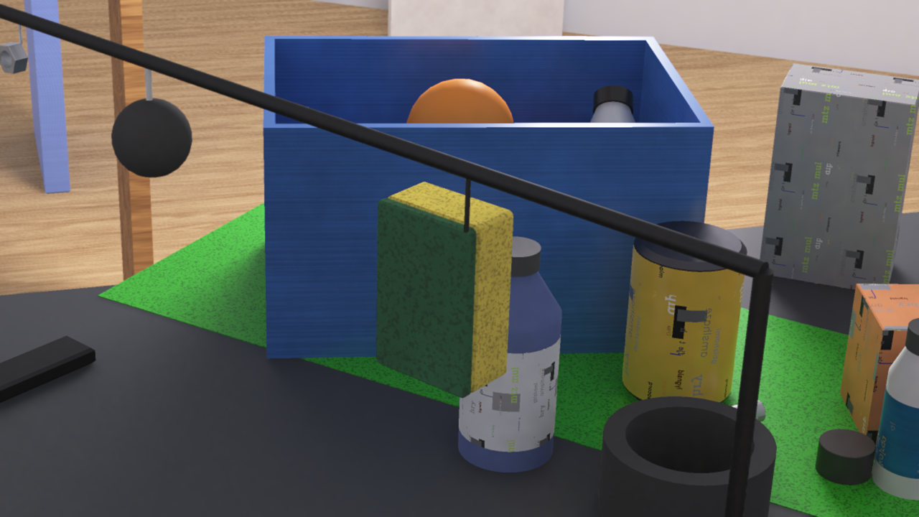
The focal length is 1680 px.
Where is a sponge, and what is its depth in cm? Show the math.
Location: (443, 288)
Opposite edges: (437, 387), (446, 189)
Apparent span = sqrt((446 - 437)^2 + (387 - 189)^2) = 198 px
Physical span ≈ 9.6 cm
Depth = focal length * physical span / apparent span = 1680 * 9.6 / 198 = 81.5 cm
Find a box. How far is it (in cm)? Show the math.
Location: (838, 175)
Opposite edges: (824, 284), (852, 71)
Apparent span = sqrt((852 - 824)^2 + (284 - 71)^2) = 215 px
Physical span ≈ 16.5 cm
Depth = focal length * physical span / apparent span = 1680 * 16.5 / 215 = 128.9 cm
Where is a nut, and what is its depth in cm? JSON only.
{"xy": [13, 57], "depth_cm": 94.9}
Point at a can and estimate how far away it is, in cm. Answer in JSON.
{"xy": [682, 319], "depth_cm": 108.2}
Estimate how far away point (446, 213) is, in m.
0.79
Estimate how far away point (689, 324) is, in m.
1.08
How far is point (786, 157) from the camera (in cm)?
127.4
